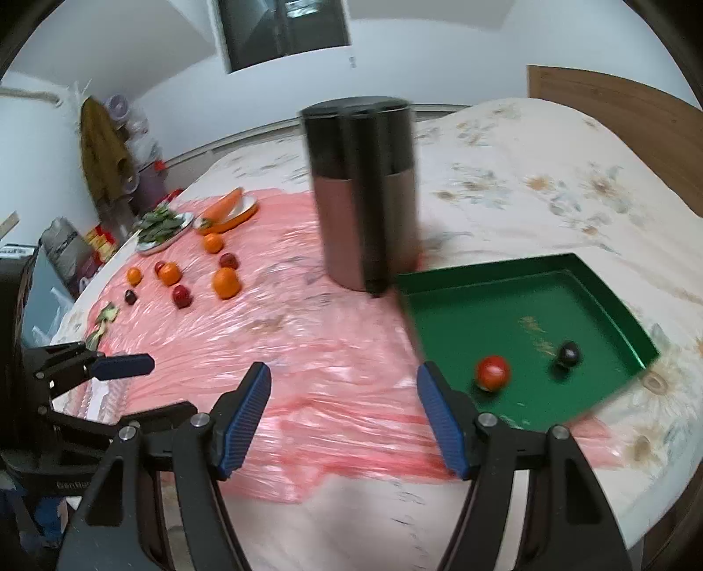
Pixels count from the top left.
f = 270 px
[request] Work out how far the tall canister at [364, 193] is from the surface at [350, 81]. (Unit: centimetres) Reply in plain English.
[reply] The tall canister at [364, 193] and the surface at [350, 81] are 189.7 centimetres apart.
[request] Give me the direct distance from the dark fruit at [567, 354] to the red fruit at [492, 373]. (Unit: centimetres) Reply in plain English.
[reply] In the real scene, the dark fruit at [567, 354] and the red fruit at [492, 373] are separated by 9.6 centimetres, point to point.
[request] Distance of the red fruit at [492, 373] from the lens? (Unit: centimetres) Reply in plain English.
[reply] The z-distance from the camera to the red fruit at [492, 373] is 19.7 centimetres.
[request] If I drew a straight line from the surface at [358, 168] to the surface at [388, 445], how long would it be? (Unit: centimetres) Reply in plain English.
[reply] From the surface at [358, 168] to the surface at [388, 445] it is 22.0 centimetres.
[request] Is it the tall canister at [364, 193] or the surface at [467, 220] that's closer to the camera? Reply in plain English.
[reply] Depth-wise, of the tall canister at [364, 193] and the surface at [467, 220], the nearer is the tall canister at [364, 193].
